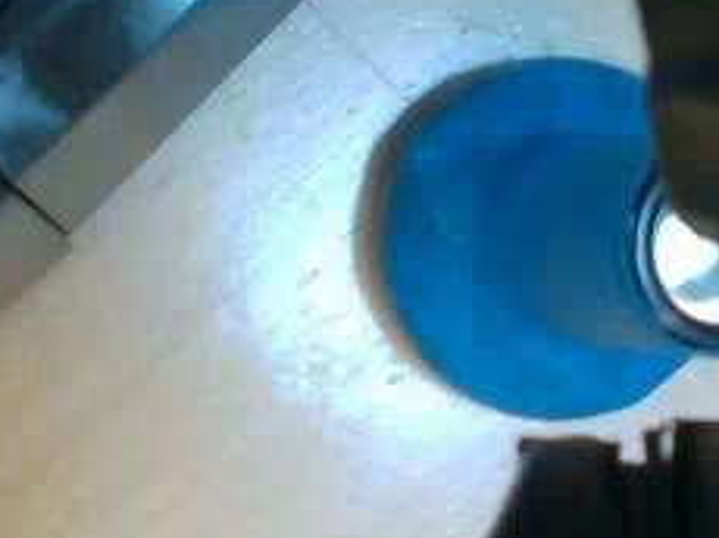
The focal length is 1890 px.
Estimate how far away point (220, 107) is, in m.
0.258
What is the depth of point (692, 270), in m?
0.204
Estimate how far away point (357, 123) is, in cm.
26.4
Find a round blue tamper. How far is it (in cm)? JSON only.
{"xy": [548, 279], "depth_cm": 22.4}
